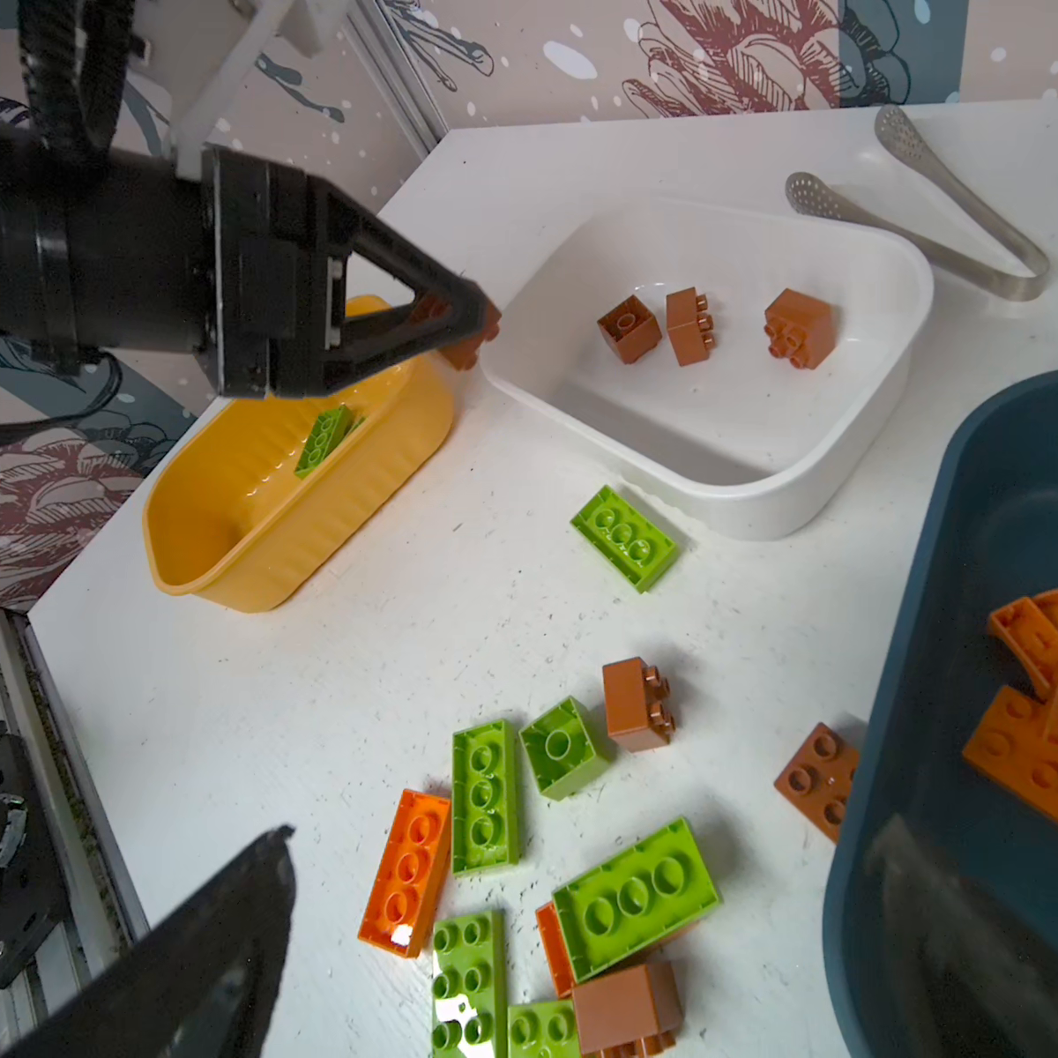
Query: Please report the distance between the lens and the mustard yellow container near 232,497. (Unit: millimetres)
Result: 518 millimetres
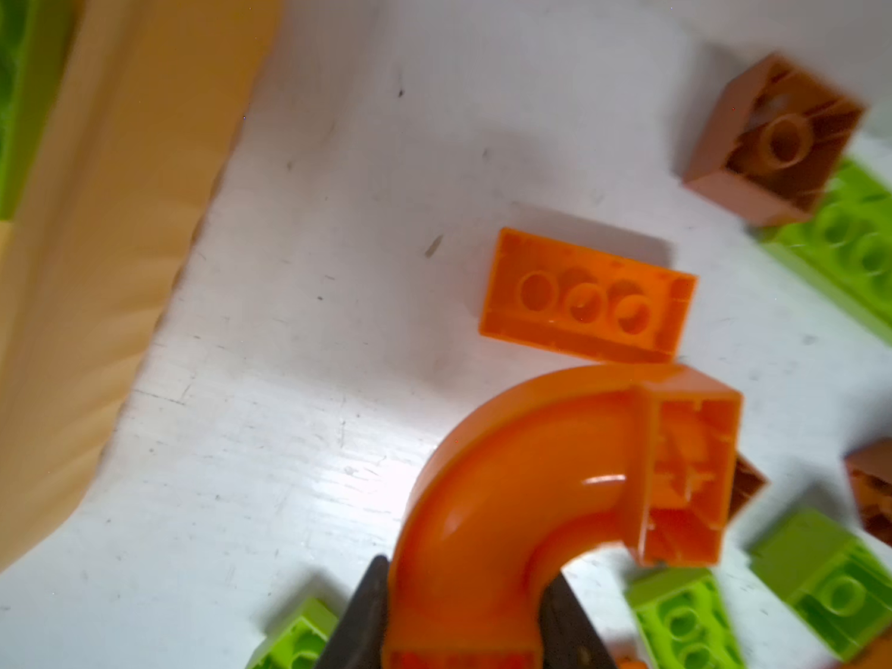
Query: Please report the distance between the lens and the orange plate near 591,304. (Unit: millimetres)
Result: 131 millimetres
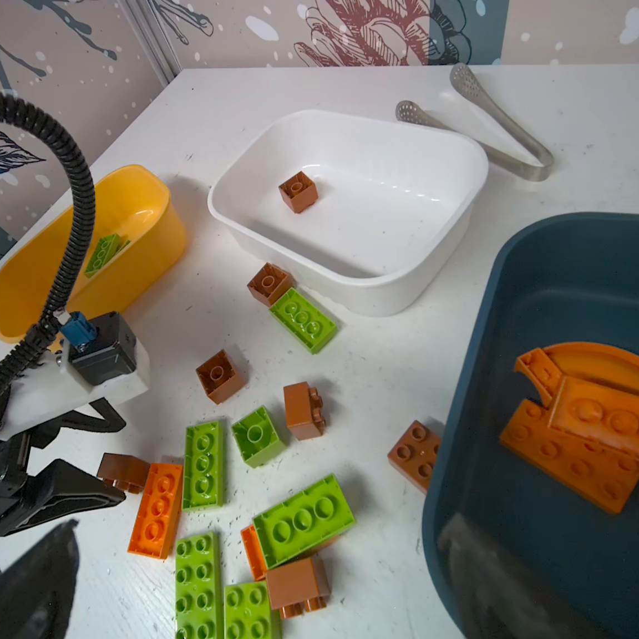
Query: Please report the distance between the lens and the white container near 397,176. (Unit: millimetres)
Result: 381 millimetres
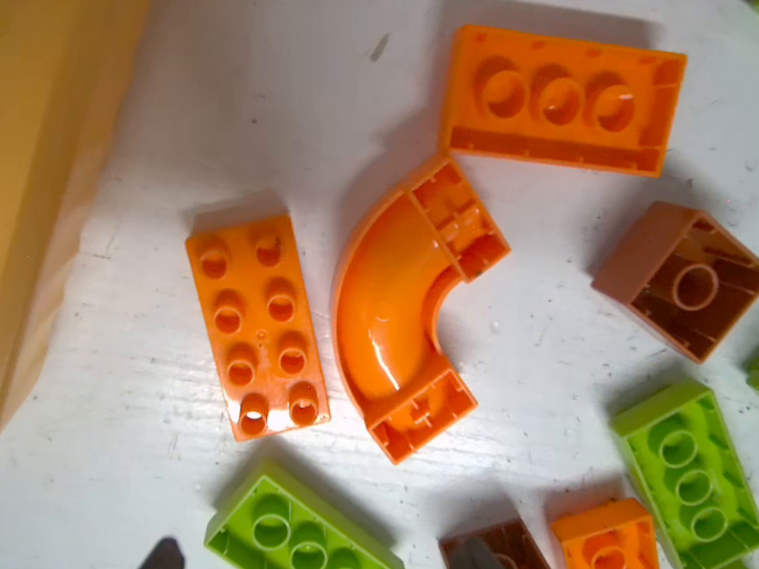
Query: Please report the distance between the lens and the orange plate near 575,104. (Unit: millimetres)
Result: 149 millimetres
